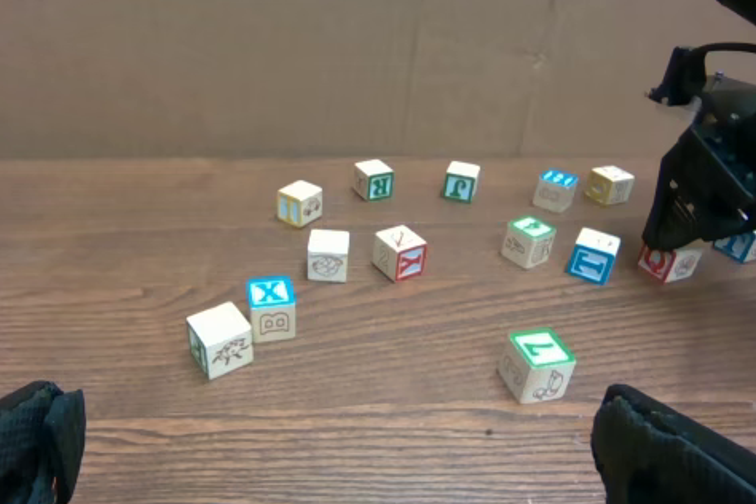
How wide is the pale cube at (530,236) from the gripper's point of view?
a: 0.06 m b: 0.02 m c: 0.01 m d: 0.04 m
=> d
